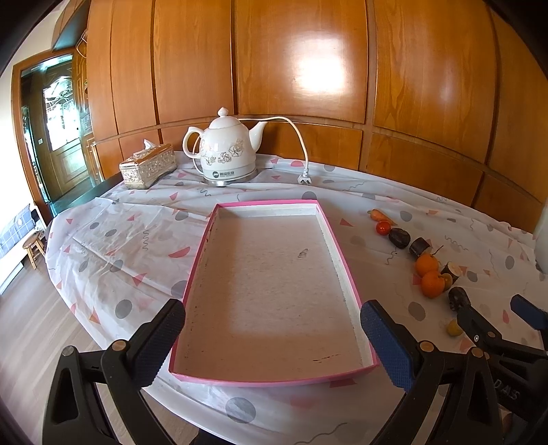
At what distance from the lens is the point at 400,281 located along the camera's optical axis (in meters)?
0.266

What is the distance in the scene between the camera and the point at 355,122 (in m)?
0.463

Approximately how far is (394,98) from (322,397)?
602mm

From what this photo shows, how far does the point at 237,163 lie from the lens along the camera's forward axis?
0.494 m

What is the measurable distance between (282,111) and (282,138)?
83 millimetres

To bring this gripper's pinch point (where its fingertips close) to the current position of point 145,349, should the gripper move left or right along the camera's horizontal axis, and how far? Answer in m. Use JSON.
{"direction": "left", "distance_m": 0.050}

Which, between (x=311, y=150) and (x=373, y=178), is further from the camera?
(x=311, y=150)

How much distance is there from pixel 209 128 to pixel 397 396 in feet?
2.043

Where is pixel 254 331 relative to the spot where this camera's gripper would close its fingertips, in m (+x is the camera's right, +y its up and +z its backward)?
(-0.019, -0.065, -0.081)

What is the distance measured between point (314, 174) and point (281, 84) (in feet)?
0.910

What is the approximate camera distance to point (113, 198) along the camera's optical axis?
51.8 centimetres

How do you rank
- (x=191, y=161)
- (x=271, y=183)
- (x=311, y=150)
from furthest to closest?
(x=191, y=161), (x=311, y=150), (x=271, y=183)

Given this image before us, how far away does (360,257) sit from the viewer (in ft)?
1.007

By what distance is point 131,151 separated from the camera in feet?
2.689

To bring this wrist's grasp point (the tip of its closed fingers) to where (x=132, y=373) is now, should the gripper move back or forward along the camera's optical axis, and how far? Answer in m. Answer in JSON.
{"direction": "back", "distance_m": 0.078}

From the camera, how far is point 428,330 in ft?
0.641

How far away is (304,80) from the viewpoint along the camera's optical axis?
435mm

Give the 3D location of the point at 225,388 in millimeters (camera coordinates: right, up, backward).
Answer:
(-46, -147, -165)

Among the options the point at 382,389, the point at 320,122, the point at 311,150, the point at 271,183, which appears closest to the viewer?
the point at 382,389

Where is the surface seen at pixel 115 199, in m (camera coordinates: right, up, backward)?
(-0.487, 0.121, -0.512)

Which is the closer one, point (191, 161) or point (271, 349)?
point (271, 349)

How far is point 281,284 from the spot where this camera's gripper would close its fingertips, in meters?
0.135

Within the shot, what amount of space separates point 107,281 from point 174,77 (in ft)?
2.317

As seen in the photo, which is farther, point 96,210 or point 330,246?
point 96,210

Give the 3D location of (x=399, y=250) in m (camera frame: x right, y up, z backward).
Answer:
(0.224, -0.022, -0.322)

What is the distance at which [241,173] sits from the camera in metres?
0.517

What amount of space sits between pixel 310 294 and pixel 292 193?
0.236 metres
